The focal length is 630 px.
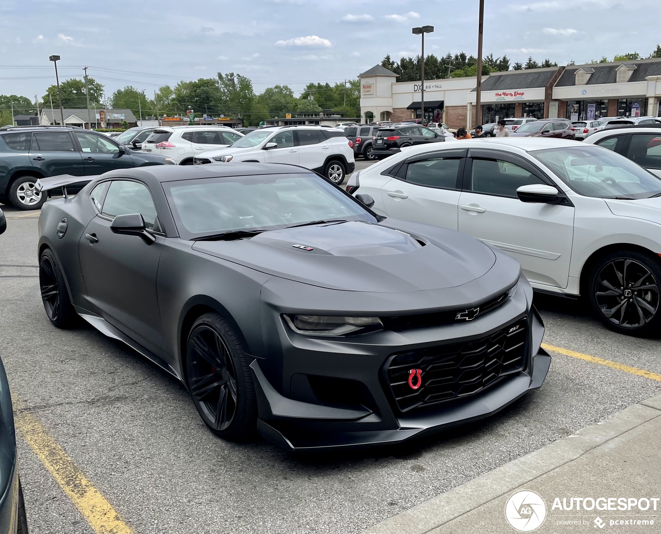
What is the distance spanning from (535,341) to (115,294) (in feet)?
9.22

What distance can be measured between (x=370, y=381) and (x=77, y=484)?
1486mm

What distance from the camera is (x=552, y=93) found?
62.0m

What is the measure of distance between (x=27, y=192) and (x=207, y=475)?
42.7ft

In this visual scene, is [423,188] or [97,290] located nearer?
[97,290]

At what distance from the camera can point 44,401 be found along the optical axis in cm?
402

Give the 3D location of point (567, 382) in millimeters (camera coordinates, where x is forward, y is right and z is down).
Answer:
(4102, 1547, 753)

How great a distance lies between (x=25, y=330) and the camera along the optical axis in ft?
18.1

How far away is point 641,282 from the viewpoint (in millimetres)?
4832

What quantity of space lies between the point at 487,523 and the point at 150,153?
15.3 meters

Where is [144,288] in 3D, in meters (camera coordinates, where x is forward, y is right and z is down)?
(4.00, -1.18, 0.14)

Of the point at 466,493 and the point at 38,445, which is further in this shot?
the point at 38,445

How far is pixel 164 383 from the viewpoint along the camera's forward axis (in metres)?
4.30

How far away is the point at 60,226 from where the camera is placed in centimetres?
521

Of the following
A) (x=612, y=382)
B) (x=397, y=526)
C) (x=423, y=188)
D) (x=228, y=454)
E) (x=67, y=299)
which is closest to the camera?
(x=397, y=526)

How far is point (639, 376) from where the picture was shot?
13.7 ft

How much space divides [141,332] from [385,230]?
68.5 inches

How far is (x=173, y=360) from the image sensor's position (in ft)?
12.4

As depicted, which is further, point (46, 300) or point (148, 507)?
point (46, 300)

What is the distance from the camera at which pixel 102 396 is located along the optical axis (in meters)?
4.07

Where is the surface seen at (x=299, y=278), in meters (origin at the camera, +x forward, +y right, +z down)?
(3.19, -0.16, 0.06)

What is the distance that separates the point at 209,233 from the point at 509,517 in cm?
235

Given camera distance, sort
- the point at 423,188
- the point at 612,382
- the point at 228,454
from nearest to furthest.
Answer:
the point at 228,454, the point at 612,382, the point at 423,188
